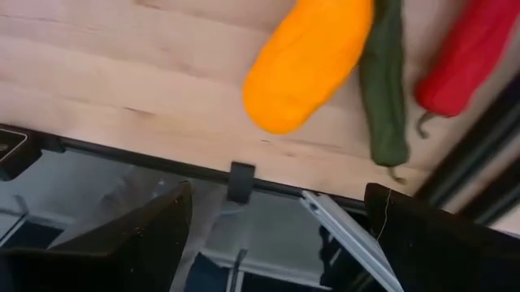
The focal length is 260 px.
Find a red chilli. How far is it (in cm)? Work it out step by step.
Position in the image: (466, 56)
Opposite edges: (440, 51), (485, 77)
Apparent size = √((485 - 440)² + (77 - 51)²) = 52 px
Physical size ≈ 3.0 cm
Distance = focal length × physical size / apparent size = 260 × 3.0 / 52 = 15.0 cm
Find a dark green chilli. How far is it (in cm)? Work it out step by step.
Position in the image: (386, 89)
Opposite edges: (360, 85), (402, 83)
Apparent size = √((402 - 360)² + (85 - 83)²) = 42 px
Physical size ≈ 2.7 cm
Distance = focal length × physical size / apparent size = 260 × 2.7 / 42 = 16.7 cm
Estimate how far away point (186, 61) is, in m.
0.21
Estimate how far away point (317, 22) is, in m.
0.14
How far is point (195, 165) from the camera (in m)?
0.28
